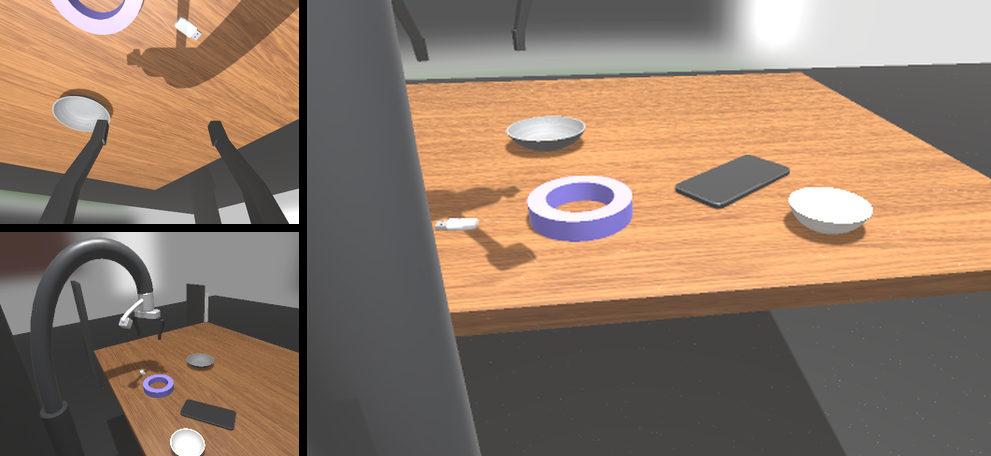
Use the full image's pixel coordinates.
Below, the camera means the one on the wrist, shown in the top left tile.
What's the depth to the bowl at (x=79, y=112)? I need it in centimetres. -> ~39.5 cm.
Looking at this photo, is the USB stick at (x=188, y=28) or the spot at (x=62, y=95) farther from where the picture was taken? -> The spot at (x=62, y=95).
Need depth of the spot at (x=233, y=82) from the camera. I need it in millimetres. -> ~342 mm.
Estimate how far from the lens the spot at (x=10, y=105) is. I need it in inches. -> ~14.9 in.
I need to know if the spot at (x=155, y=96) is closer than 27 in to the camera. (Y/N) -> Y.
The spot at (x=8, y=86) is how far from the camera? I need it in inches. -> ~13.4 in.
